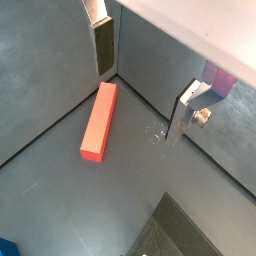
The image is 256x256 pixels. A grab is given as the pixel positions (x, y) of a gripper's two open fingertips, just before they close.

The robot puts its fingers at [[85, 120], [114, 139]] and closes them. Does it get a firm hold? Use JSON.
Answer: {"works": true}

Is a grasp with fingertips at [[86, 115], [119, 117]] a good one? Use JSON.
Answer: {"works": true}

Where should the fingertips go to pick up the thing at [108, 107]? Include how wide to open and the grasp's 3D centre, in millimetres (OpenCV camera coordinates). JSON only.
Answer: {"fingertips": [[88, 118], [115, 123]], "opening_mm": 62, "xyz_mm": [-52, -14, 354]}

